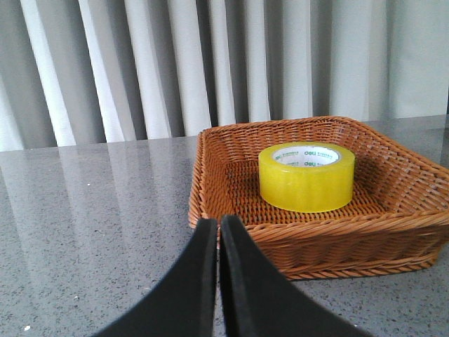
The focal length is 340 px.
Which is closer to the camera if you compare the tape at [306, 177] and the brown wicker basket at [391, 229]? Answer in a sentence.
Between the tape at [306, 177] and the brown wicker basket at [391, 229], the lens is nearest to the brown wicker basket.
How wide is the tape at [306, 177] from the gripper's point of view? Measure in cm. Answer in a sentence.
To grasp the tape at [306, 177], the gripper must open about 10.6 cm.
